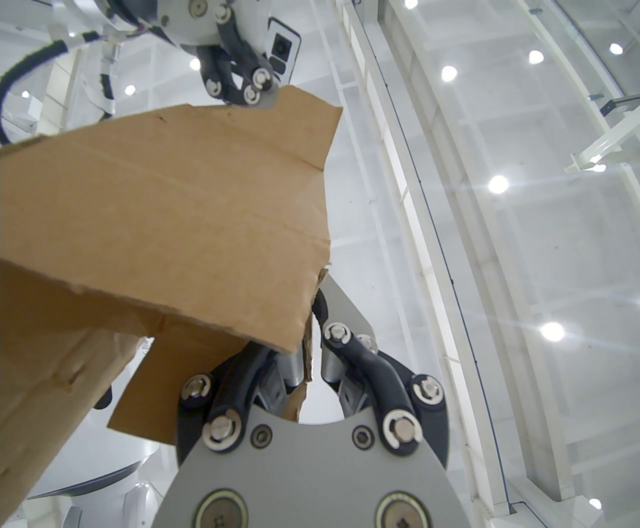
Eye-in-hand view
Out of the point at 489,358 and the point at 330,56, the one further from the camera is the point at 330,56.
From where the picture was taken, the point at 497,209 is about 4.19 meters away.
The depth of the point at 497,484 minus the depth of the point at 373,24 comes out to -1.56 meters.
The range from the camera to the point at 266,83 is 0.12 meters.
